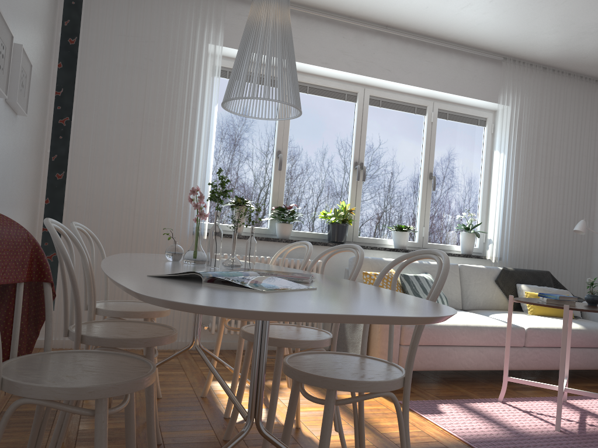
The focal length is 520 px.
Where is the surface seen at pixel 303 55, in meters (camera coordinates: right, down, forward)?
(0.04, -1.52, 4.42)

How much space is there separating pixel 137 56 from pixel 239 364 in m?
2.52

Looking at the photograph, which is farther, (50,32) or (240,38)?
(240,38)

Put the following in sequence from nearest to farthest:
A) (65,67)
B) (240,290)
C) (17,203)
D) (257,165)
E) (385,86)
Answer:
(240,290)
(17,203)
(65,67)
(257,165)
(385,86)

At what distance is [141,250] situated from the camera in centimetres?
393

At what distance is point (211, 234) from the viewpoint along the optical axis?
2.12 meters

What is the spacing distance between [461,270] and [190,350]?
95.6 inches

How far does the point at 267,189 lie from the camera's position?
4584mm

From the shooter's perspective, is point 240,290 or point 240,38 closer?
point 240,290

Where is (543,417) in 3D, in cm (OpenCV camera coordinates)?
(143, 107, 301)

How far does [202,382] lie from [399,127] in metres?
3.11

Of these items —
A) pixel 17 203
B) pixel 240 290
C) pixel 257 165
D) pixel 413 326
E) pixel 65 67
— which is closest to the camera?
pixel 240 290

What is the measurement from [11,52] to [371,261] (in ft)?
9.67

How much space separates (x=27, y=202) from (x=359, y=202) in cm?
279

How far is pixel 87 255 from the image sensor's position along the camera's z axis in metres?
2.42

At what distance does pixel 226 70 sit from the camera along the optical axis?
4.44m

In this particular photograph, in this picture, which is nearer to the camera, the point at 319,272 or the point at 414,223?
the point at 319,272

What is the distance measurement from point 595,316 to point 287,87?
3927 mm

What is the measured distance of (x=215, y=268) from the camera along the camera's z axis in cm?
212

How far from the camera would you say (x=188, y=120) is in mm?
4040

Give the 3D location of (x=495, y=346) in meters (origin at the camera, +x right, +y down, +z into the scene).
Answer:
(1.42, 0.82, 3.74)

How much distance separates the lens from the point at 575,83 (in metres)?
5.32

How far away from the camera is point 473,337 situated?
3.64 meters
